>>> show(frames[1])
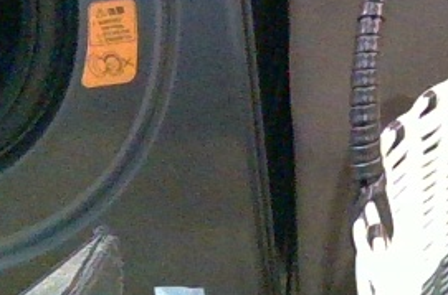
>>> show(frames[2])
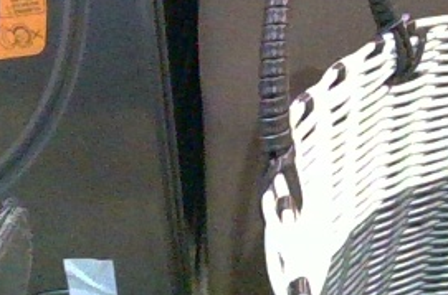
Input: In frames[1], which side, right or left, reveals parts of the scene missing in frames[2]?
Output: left
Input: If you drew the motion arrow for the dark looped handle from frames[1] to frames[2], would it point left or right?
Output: left
